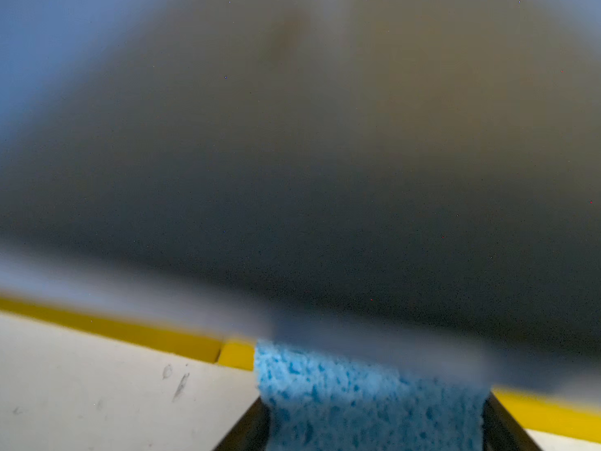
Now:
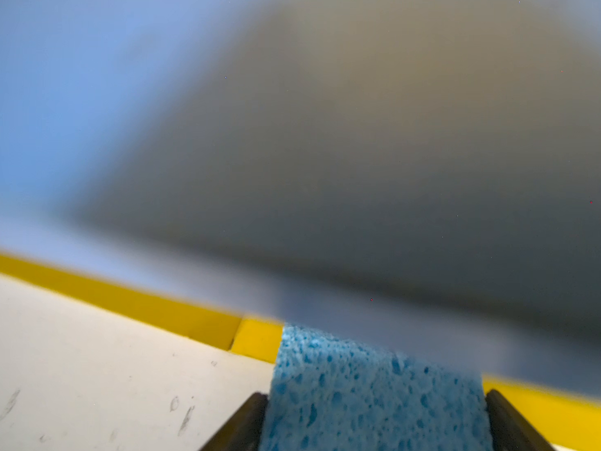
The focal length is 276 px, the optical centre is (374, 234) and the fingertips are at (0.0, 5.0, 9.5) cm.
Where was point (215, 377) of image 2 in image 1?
[204, 388]
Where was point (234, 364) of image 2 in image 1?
[222, 375]
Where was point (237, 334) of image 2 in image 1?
[223, 348]
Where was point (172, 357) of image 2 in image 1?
[158, 369]
